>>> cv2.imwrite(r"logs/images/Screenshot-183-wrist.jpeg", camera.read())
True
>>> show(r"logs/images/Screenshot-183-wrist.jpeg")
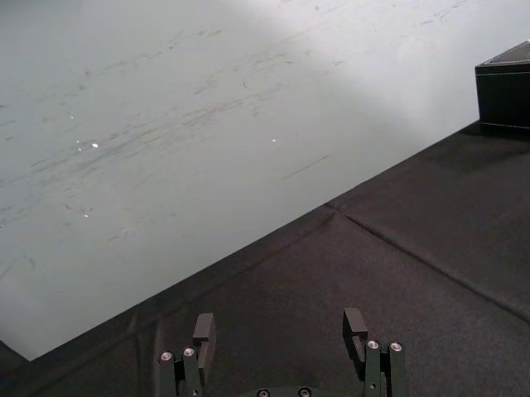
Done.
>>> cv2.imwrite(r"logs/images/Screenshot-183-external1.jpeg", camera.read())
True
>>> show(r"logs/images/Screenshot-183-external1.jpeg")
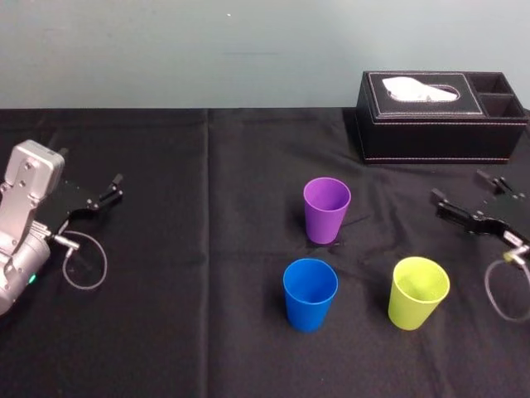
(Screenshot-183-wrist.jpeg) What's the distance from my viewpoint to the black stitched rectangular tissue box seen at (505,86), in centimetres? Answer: 48.1 centimetres
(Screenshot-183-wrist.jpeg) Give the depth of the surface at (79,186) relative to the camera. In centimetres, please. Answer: 58.6 centimetres
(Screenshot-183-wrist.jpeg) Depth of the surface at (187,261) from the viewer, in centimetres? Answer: 65.7 centimetres
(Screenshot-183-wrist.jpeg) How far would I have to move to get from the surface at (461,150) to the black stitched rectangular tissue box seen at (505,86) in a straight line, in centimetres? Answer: 10.6 centimetres
